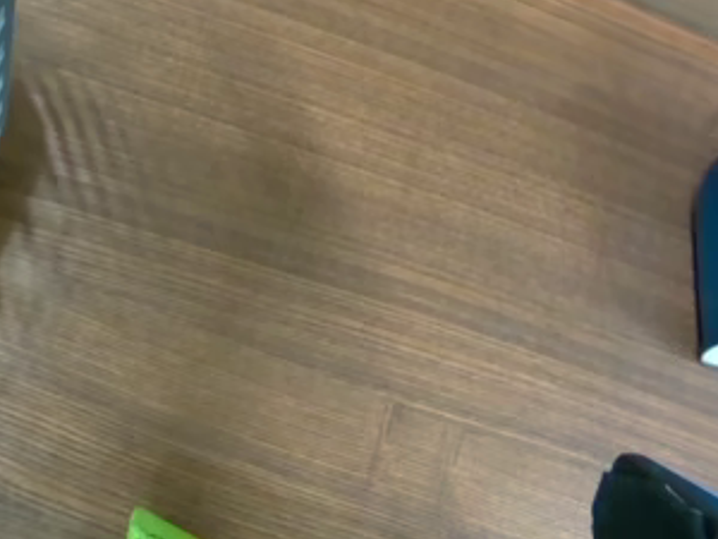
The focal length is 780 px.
> How much greater is the camera distance to the spot at column 609, row 125 than to the spot at column 515, row 523? (in centimeters)
The gap is 7.7 cm.
> Work out how far the spot at column 159, row 176 is from the camera's viewpoint. (in centimeters)
I'd say 37.8 cm.
> I want to know how far the spot at column 128, row 307 is from the camera. (in centimeters)
Looks like 35.8 cm.
> which is nearer, the spot at column 403, row 147 or the spot at column 101, row 341
The spot at column 101, row 341 sits closer.
> From the spot at column 159, row 176, how far is the spot at column 515, row 523? (in centimeters)
Looks like 24.1 cm.
> Estimate how far from the lens the spot at column 259, row 70 is. (in centimeters)
Depth: 41.1 cm.
> What's the spatial distance between the spot at column 609, row 125 and the spot at column 403, row 147? (in centimeters)
It comes to 12.9 cm.
